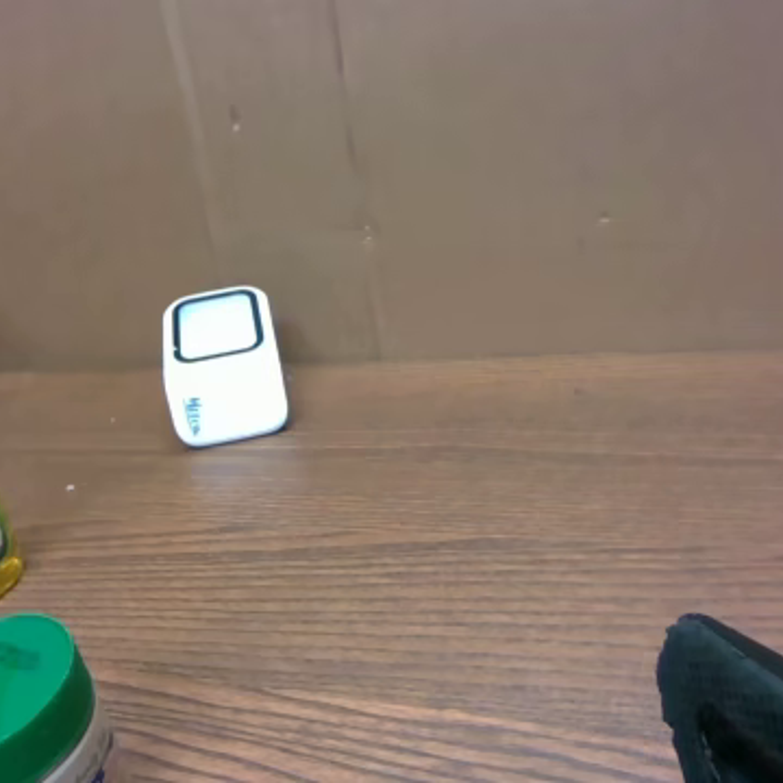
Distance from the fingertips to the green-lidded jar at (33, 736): 178 mm.
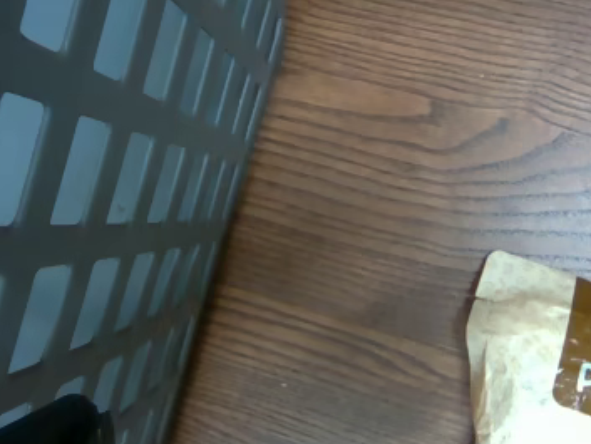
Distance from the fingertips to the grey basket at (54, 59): 98 mm.
